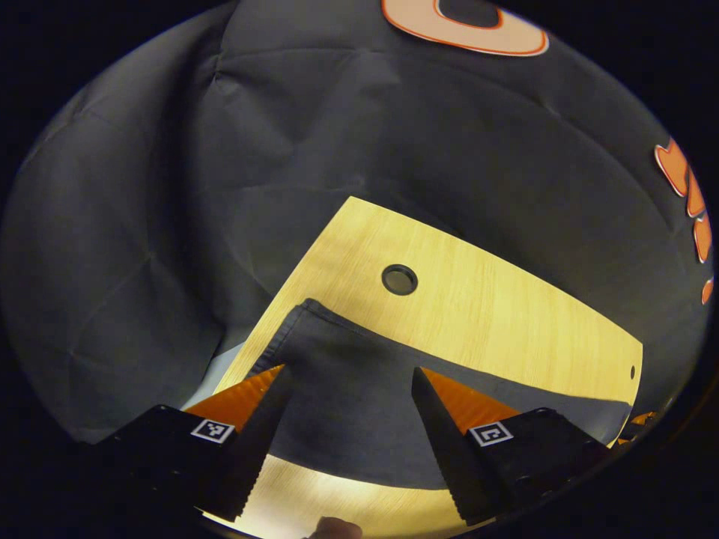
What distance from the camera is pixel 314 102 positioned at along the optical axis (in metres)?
0.345

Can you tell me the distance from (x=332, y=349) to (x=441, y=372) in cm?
13.7

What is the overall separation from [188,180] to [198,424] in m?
0.518

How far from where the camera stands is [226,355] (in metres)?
0.819

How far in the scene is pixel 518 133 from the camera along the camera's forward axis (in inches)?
9.60

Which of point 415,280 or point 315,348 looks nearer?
point 315,348

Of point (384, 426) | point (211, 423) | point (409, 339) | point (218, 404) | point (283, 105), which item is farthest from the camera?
point (283, 105)

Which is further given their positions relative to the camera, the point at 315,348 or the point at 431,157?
the point at 431,157

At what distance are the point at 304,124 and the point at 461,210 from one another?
1.213 feet

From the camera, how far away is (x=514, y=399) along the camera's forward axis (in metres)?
0.235

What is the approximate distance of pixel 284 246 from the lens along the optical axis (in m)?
0.635

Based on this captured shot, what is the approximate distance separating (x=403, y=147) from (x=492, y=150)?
0.164m

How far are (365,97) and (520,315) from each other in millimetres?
499

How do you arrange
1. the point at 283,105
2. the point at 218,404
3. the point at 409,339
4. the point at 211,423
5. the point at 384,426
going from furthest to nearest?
the point at 283,105 → the point at 409,339 → the point at 384,426 → the point at 218,404 → the point at 211,423

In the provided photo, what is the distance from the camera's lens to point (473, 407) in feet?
0.289

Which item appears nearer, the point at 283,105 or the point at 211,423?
the point at 211,423

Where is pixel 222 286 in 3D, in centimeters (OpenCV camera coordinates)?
(-43.5, 6.0, 67.4)

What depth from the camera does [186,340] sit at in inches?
22.55

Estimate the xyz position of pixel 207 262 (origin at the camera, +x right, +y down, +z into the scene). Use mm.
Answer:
(-420, -24, 566)

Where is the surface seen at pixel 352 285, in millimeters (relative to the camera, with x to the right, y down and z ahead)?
(-9, 24, 315)

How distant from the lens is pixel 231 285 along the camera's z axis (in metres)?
0.690

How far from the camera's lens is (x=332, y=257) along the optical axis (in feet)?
1.114

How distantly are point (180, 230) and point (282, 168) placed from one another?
11.03 inches
